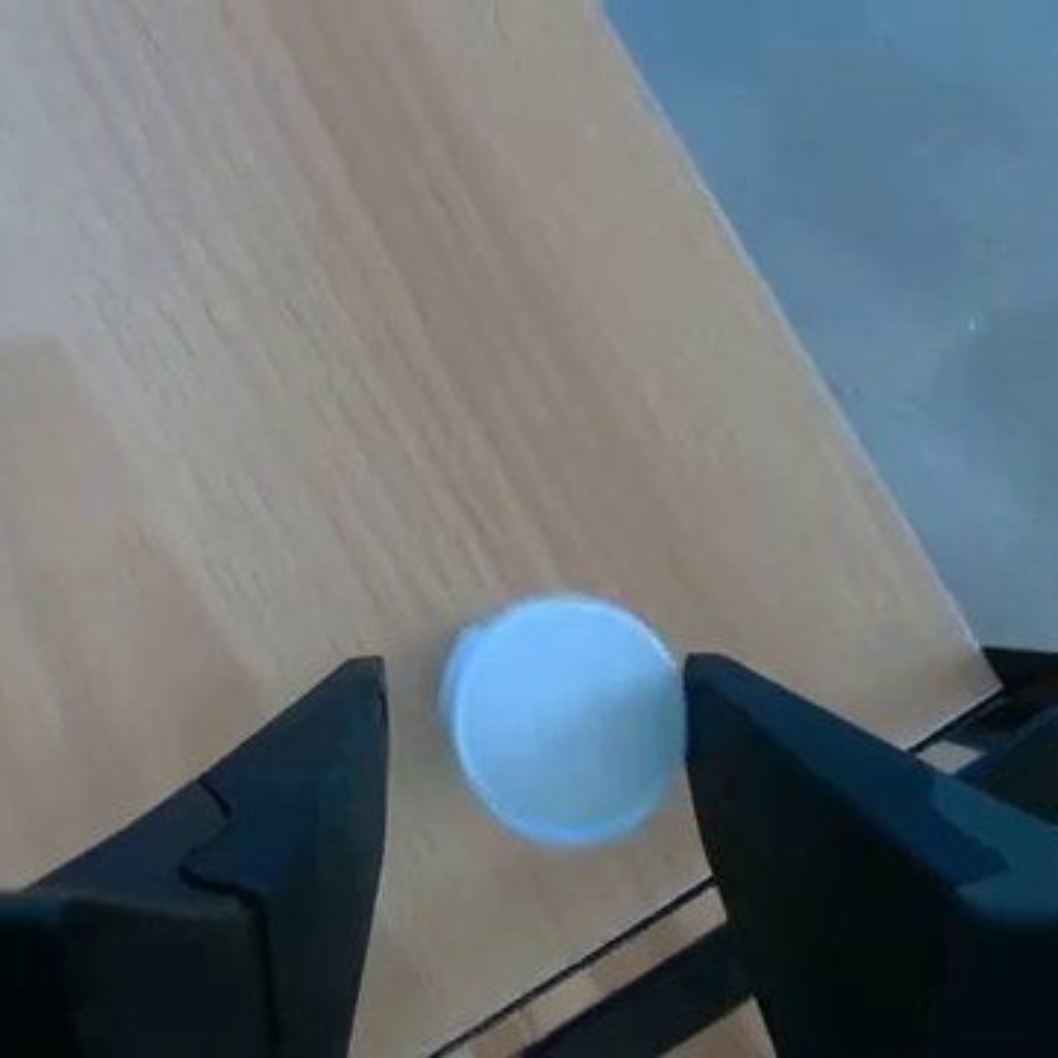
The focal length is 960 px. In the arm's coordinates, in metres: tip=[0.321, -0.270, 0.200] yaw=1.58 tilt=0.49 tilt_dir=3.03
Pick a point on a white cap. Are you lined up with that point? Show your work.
White cap: at (562, 686)
Spot straight below the gripper: (553, 690)
Offset right in the image ≈ 0.000 m
Offset up in the image ≈ 0.001 m
Image right, in the arm's axes = (cos(yaw), sin(yaw)) = (cos(1.58), sin(1.58)) = (-0.009, 1.000)
Image up, in the arm's axes = (-sin(yaw), cos(yaw)) = (-1.000, -0.009)
Move = offset right × image right + offset up × image up = 0.000 × (-0.009, 1.000) + 0.001 × (-1.000, -0.009) = (-0.001, 0.000) m
Goal = tip + move = (0.321, -0.270) + (-0.001, 0.000) = (0.320, -0.270) m
Distance to move = √((-0.001)² + 0.000²) = 0.001 m
Lined up (within 0.02 m)? 0.001 < 0.02, so yes
